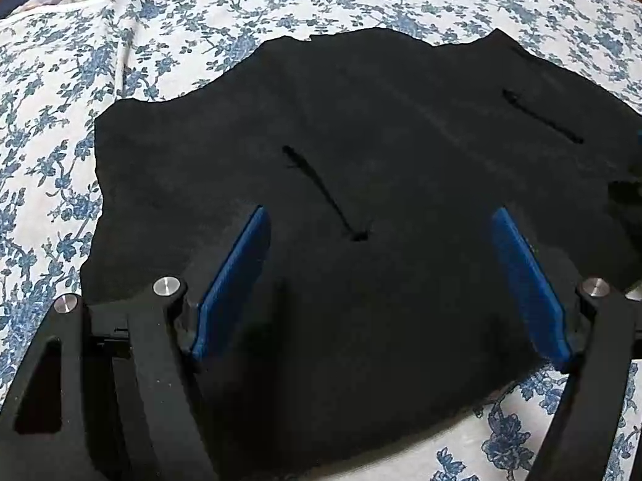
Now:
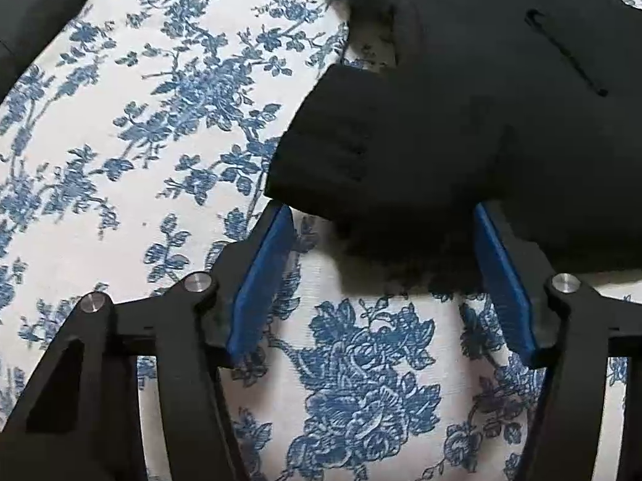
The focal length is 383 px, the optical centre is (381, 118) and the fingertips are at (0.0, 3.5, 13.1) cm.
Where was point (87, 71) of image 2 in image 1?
out of view
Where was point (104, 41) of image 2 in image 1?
out of view
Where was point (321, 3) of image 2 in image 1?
[101, 191]
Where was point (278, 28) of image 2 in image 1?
[70, 232]
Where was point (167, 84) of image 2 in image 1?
[2, 319]
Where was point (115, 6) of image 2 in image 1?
out of view
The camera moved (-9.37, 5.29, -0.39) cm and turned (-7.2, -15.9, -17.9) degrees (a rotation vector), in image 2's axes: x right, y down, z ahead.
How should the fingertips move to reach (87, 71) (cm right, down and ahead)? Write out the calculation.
Same point in image 1: out of view, so can't triangulate
Depth: about 18.4 cm
Right of the camera: about -18.2 cm
Down from the camera: about -2.9 cm
From the fingertips = (right, down, depth) - fingertips = (-18.2, -2.9, 18.4) - (0.0, 3.5, 13.1) = (-18.2, -6.4, 5.3) cm
Between the fingers? no
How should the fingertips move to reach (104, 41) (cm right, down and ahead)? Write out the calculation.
Same point in image 1: out of view, so can't triangulate
Depth: about 20.7 cm
Right of the camera: about -18.9 cm
Down from the camera: about -5.2 cm
From the fingertips = (right, down, depth) - fingertips = (-18.9, -5.2, 20.7) - (0.0, 3.5, 13.1) = (-18.9, -8.7, 7.6) cm
Between the fingers? no
